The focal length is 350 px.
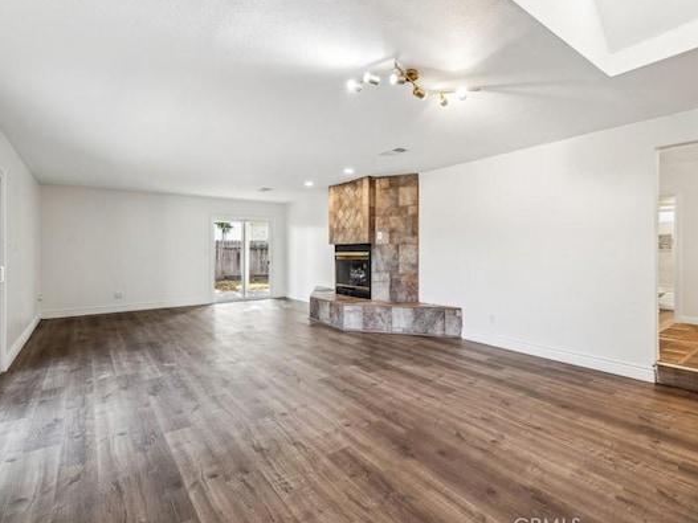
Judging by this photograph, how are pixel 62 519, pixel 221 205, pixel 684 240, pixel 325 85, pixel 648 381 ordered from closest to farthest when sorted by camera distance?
pixel 62 519 → pixel 325 85 → pixel 648 381 → pixel 684 240 → pixel 221 205

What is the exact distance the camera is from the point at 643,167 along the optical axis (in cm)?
331

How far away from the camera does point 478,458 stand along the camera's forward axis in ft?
7.00

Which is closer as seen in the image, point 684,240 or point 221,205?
point 684,240

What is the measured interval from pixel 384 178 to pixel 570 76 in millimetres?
3617

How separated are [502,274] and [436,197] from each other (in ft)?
5.12

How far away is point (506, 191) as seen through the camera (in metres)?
4.47

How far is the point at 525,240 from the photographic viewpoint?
169 inches

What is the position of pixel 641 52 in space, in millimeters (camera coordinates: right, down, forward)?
(1946, -1391, 2247)

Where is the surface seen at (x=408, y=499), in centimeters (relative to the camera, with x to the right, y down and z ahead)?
(31, 121, 180)

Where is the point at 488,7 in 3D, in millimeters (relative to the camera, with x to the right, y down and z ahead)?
(698, -1273, 1715)

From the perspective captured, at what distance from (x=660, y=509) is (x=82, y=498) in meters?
2.89

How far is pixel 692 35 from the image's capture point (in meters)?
2.05

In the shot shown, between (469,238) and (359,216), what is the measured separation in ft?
6.48

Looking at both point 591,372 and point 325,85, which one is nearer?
point 325,85

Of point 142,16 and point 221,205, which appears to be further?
point 221,205

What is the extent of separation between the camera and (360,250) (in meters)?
6.30

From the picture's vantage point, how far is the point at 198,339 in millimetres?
5095

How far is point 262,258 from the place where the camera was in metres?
9.32

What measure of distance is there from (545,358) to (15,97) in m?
5.63

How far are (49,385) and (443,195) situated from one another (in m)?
5.09

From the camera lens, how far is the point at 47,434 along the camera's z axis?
2515 mm

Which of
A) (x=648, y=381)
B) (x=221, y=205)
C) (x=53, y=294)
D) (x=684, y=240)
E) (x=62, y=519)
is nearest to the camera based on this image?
(x=62, y=519)
